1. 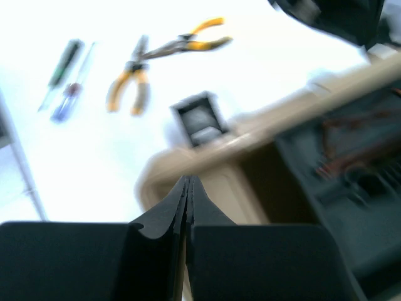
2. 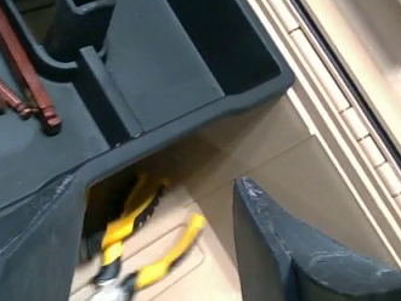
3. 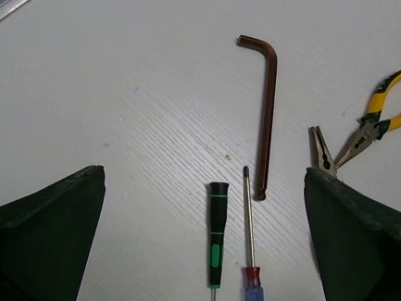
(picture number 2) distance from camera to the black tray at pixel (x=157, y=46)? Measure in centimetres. 30.6 cm
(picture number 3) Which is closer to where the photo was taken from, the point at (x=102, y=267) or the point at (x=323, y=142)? the point at (x=102, y=267)
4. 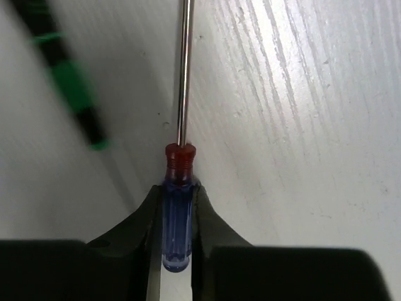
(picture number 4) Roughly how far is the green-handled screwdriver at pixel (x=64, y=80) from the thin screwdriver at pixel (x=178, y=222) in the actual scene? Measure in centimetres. 8.5 cm
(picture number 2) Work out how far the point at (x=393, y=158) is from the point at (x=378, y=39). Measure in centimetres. 7.6 cm
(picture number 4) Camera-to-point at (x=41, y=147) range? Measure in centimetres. 13.6 cm
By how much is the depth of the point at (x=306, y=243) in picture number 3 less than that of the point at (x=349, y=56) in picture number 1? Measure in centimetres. 7.2 cm
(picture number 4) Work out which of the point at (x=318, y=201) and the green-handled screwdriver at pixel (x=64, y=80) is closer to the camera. the green-handled screwdriver at pixel (x=64, y=80)
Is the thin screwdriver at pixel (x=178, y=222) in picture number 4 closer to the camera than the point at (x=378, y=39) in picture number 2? yep
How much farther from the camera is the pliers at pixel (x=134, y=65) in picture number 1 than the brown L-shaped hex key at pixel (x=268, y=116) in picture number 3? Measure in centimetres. 7.0 cm
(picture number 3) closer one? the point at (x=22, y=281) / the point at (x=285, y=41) the point at (x=22, y=281)
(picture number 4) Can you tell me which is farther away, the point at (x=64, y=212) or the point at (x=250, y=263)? the point at (x=64, y=212)
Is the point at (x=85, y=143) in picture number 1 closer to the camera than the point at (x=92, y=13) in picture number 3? nope
